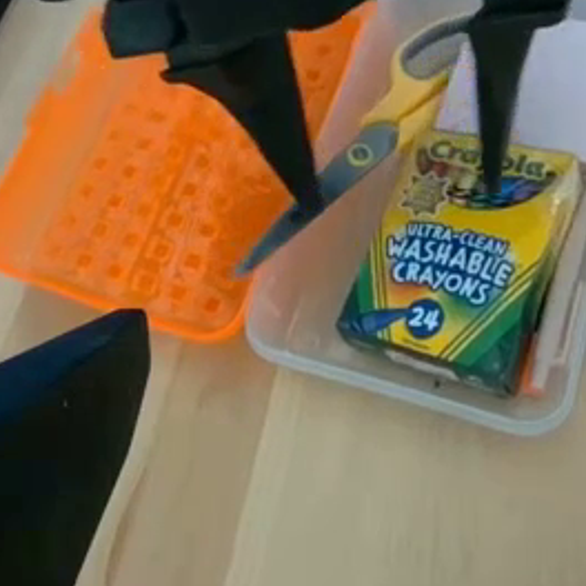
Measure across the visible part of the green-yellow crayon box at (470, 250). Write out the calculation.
Real span ≈ 7.3 cm
Edges: (382, 220), (552, 279)
Span in pixels = √((552 − 382)² + (279 − 220)²) = 180 px
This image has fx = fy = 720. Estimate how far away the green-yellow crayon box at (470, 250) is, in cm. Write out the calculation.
Depth = focal length × real span / span in pixels = 720 × 7.3 / 180 = 29.2 cm
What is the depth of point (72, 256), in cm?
35.8
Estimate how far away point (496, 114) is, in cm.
25.1
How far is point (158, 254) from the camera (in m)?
0.35
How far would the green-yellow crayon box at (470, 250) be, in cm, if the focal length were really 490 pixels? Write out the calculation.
Depth = focal length × real span / span in pixels = 490 × 7.3 / 180 = 19.9 cm
